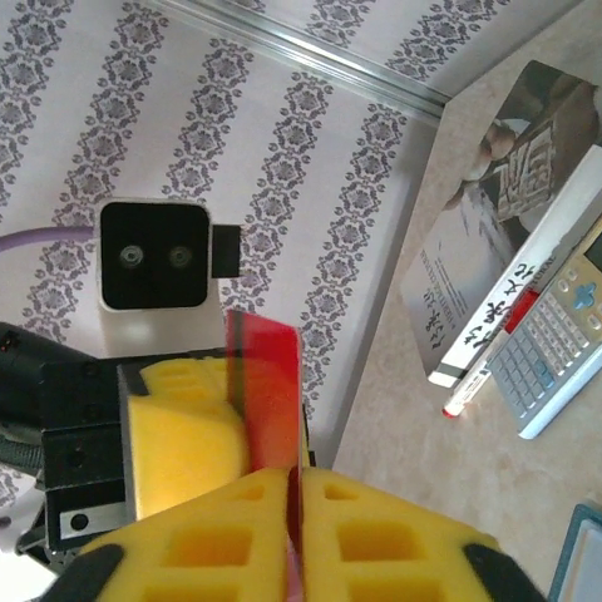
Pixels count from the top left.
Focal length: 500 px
If the gripper drifted off the gold calculator near (587, 315) and ended up over the red card near (269, 390), which way did it drift, right or left?
(A) right
(B) left
Answer: B
Moving straight from the camera at a steady speed, which of the gold calculator near (587, 315) or the red card near (269, 390) would be reached later?
(A) the red card
(B) the gold calculator
Answer: B
When painting this scene from back to front, would the red card near (269, 390) be painted before the gold calculator near (587, 315)?
(A) no
(B) yes
Answer: A
If the gripper drifted off the gold calculator near (587, 315) and ended up over the red card near (269, 390), which way did it drift, right or left?
(A) right
(B) left
Answer: B
